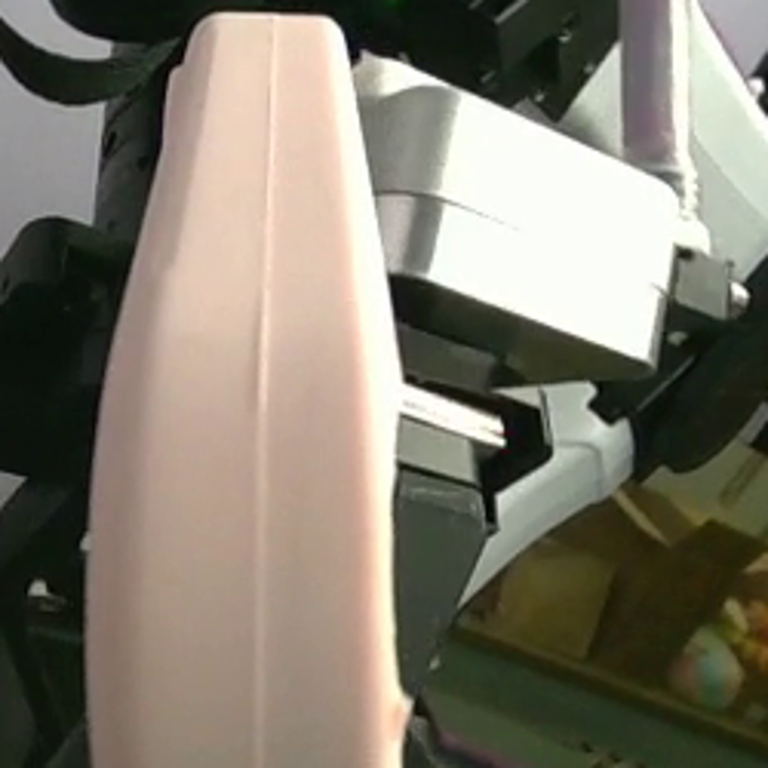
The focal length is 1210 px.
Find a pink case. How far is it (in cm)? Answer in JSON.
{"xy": [247, 708], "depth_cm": 5.8}
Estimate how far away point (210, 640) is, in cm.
5.8
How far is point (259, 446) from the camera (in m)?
0.060
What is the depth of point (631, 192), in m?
0.150
